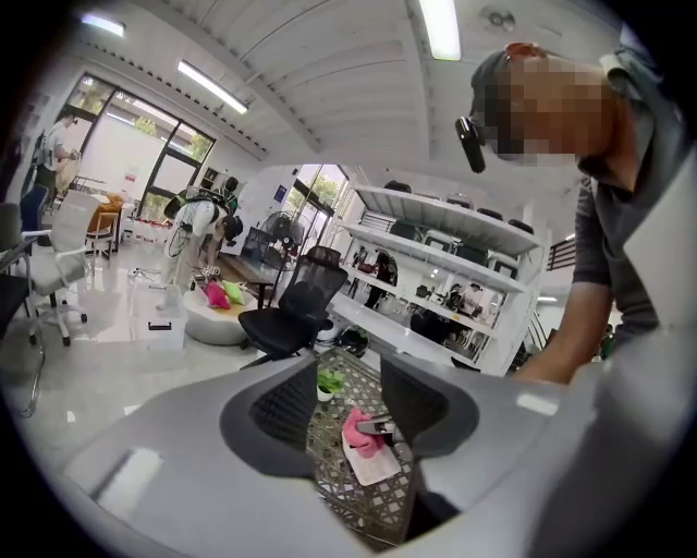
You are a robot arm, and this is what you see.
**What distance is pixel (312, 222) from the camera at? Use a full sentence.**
The distance from the camera to pixel (312, 222) is 5.99 m.

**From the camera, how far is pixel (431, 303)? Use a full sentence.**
The range from the camera to pixel (431, 303) is 1.21 m.

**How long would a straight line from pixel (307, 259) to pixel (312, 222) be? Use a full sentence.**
Measured point to point, pixel (307, 259) and pixel (312, 222) are 5.01 m apart.

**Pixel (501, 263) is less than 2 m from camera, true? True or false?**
true

